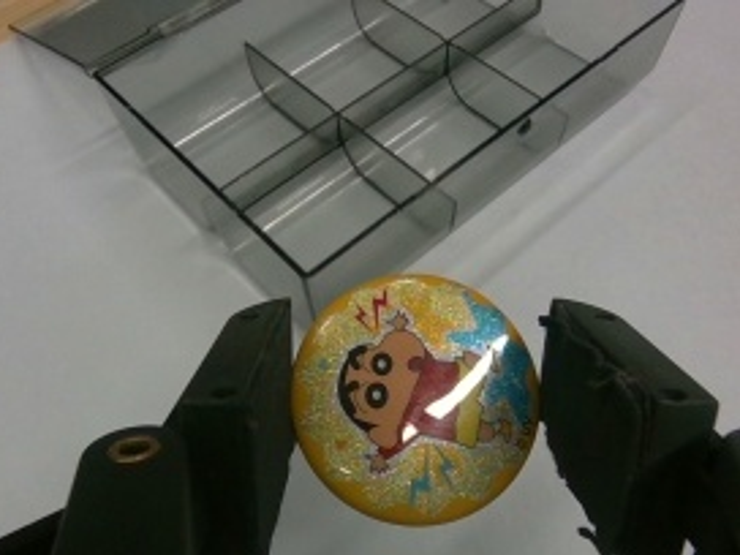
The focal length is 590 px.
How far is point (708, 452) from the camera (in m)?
0.071
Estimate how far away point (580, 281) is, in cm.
21.3
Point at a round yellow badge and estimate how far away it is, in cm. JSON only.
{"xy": [414, 374], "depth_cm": 9.0}
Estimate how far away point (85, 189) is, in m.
0.242
